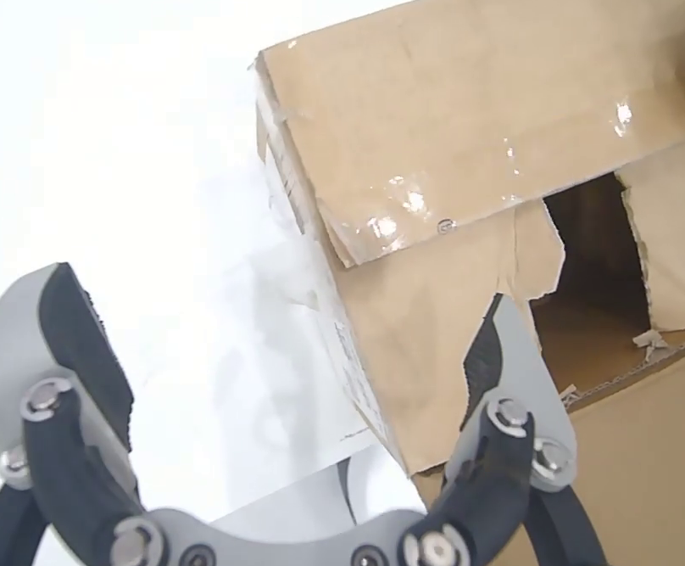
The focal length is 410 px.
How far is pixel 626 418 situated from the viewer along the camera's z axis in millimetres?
240

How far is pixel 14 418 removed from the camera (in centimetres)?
7.5

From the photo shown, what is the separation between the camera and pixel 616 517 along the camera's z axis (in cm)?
22.2

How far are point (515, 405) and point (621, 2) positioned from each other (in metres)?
0.265

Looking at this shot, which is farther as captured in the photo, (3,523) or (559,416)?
(559,416)

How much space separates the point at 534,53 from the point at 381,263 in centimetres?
14.0

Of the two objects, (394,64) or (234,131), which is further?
(234,131)

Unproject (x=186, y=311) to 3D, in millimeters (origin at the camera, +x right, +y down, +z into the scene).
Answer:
(-138, 25, 346)

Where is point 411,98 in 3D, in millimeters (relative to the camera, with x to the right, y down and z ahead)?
(35, -93, 209)

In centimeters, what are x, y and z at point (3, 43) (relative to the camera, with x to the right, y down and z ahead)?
(-29.0, -20.8, 29.8)

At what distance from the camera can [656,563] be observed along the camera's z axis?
215 mm

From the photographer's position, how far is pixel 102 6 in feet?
1.037

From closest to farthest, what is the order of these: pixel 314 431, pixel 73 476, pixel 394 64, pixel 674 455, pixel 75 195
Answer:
pixel 73 476, pixel 394 64, pixel 674 455, pixel 75 195, pixel 314 431

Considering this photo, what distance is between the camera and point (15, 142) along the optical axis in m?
0.305

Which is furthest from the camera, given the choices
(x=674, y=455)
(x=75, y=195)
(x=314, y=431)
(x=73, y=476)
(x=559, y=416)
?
(x=314, y=431)

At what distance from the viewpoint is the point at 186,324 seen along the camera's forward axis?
1.137 ft

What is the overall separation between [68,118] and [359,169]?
28.1 centimetres

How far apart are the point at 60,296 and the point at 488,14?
0.242 m

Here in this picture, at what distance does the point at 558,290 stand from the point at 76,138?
0.466 metres

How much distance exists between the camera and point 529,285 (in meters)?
0.223

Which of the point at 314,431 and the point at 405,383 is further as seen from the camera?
the point at 314,431

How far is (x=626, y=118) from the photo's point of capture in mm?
237

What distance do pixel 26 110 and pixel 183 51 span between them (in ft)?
0.478
